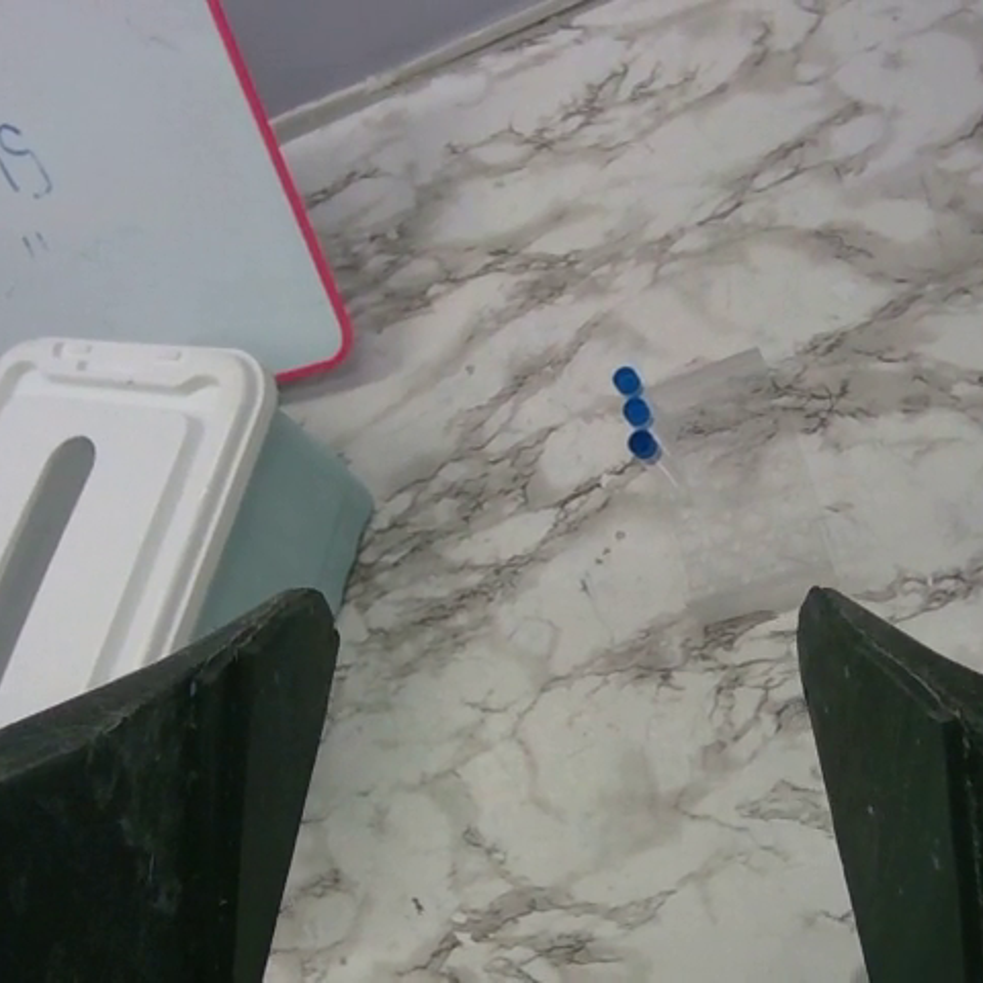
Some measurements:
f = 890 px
Say whether the arm needs to shift left or right to align with the white lid at x=54, y=572.
1: right
2: left
-> 2: left
how far do the fingers have to go forward to get to the white lid at x=54, y=572
1: 13.0 inches
2: 3.7 inches
3: 24.4 inches
4: 6.9 inches
-> 4: 6.9 inches
